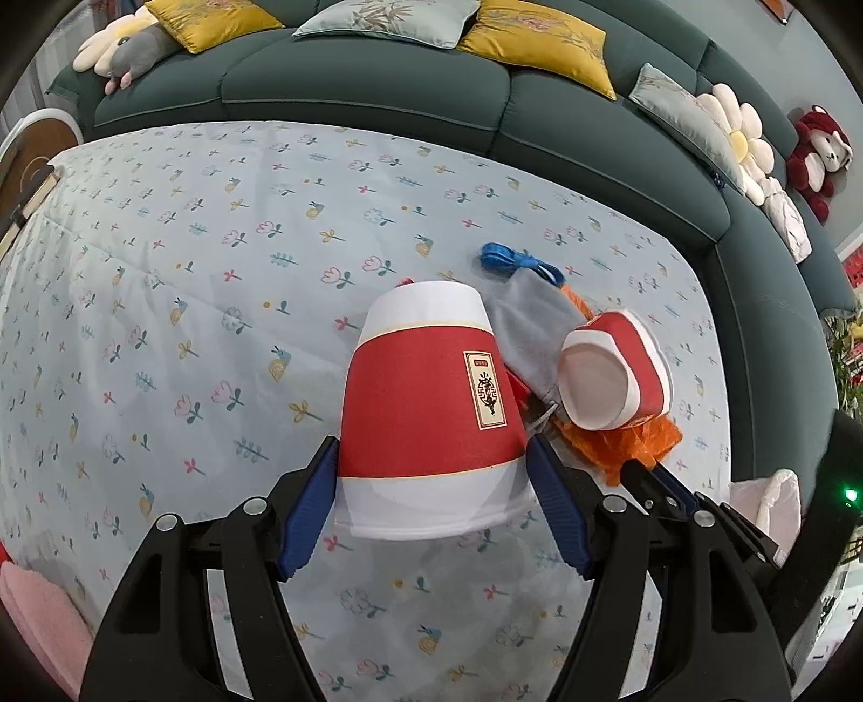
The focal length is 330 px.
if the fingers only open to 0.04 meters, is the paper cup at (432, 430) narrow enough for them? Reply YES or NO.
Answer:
NO
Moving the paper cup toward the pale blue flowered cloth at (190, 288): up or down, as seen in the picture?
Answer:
up
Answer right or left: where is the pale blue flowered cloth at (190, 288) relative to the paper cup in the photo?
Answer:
left
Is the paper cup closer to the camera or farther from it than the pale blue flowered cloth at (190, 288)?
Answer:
closer
